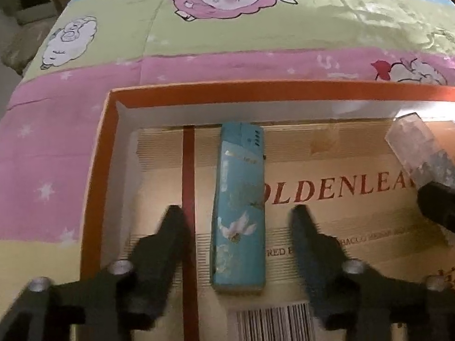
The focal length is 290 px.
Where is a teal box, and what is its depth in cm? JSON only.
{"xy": [238, 226], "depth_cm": 11.2}
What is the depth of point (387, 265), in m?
0.11
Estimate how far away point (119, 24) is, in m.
0.22
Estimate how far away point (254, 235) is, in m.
0.11
